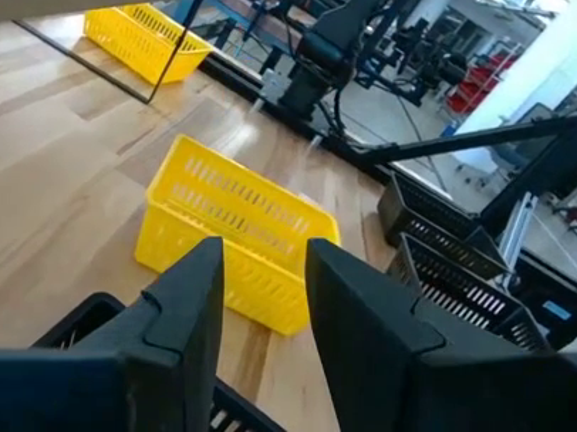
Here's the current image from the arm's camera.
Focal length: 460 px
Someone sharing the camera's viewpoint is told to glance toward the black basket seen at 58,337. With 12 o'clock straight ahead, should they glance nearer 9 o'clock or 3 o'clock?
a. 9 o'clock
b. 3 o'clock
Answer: a.
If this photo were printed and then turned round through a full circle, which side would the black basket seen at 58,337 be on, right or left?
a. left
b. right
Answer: a.
